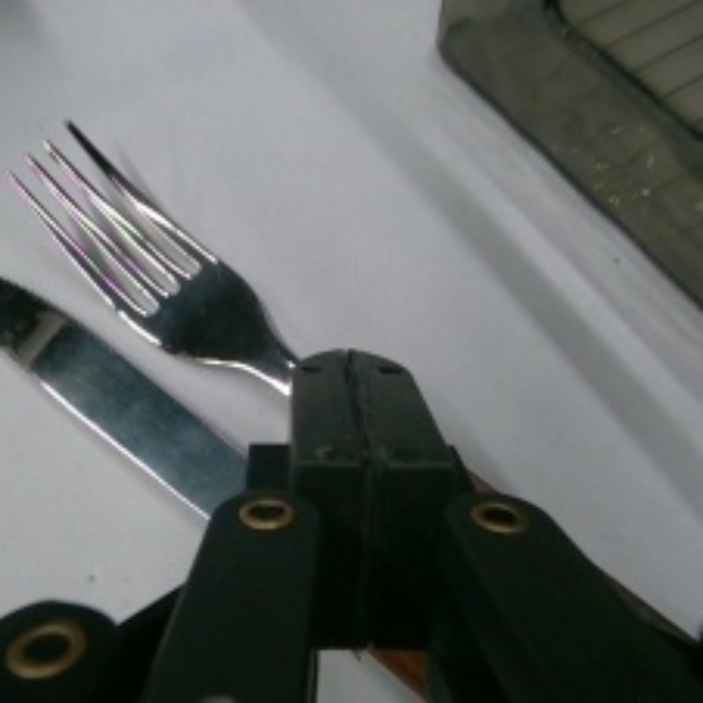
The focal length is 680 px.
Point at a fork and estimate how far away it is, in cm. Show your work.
Position in the image: (169, 284)
Opposite edges: (119, 317), (190, 238)
Size in pixels = √((190 − 119)² + (317 − 238)²) = 106 px
Real size ≈ 2.4 cm
Depth = focal length × real size ÷ size in pixels = 680 × 2.4 ÷ 106 = 15.4 cm
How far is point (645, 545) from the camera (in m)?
0.118
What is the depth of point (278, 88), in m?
0.175
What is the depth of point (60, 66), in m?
0.185
